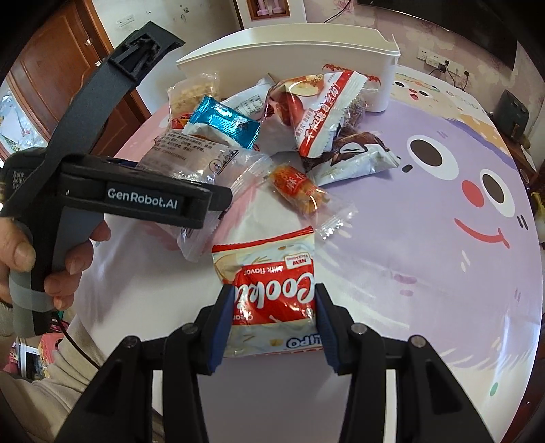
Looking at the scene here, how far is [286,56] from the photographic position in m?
0.169

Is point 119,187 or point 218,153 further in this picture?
point 218,153

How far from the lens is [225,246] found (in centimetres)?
12.9

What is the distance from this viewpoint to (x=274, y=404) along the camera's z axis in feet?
0.322

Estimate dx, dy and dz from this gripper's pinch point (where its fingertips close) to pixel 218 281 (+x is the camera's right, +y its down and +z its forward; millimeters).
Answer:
(-40, -3, 13)

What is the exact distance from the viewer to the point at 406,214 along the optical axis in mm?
139

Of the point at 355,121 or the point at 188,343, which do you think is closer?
the point at 188,343

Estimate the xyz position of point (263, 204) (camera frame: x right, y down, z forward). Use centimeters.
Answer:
(-0.8, -2.4, 16.4)

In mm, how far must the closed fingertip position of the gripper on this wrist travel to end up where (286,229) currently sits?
47

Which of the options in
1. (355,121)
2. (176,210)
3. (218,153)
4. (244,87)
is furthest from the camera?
(244,87)

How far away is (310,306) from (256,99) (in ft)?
0.716

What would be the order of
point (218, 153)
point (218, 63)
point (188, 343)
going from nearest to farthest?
point (188, 343)
point (218, 153)
point (218, 63)

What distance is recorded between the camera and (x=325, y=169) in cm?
15.9

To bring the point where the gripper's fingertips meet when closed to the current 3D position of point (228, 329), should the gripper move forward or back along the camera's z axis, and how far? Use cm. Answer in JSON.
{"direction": "back", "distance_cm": 3.9}

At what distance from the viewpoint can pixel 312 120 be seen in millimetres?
123

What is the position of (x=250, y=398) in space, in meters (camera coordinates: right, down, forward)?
(-0.015, 0.104, 0.102)

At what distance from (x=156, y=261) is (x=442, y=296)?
0.749ft

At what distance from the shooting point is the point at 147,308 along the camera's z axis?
0.140m

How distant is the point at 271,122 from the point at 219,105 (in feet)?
0.255

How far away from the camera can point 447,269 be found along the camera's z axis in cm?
11.3

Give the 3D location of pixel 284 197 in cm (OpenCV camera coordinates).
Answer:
(0.9, -2.9, 16.4)

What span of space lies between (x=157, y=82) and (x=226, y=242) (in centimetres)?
234.2

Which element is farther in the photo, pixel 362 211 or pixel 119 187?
pixel 362 211

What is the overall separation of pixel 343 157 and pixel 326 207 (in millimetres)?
44

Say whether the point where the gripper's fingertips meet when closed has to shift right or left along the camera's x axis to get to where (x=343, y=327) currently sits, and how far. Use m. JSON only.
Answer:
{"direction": "right", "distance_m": 0.027}

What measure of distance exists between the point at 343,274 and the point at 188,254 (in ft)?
0.358

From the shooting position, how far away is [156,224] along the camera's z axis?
178 mm
